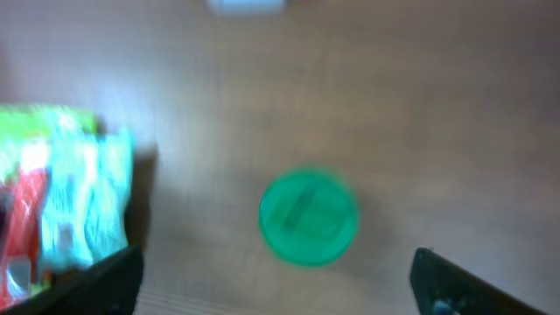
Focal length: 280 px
**how much do we shift the wrist sideways to center the fingers on the green packet at (x=39, y=121)**
Looks like 0.242 m to the left.

**do i go right to grab the pale teal plastic packet at (x=82, y=218)?**
Nope

**What distance along the pointing axis separates the jaws from the pale teal plastic packet at (x=82, y=218)?**
Approximately 0.131 m.

**Along the line the hand is pointing, how far ahead of the fingertips does the green packet at (x=39, y=121) lie?**
0.200 m ahead.

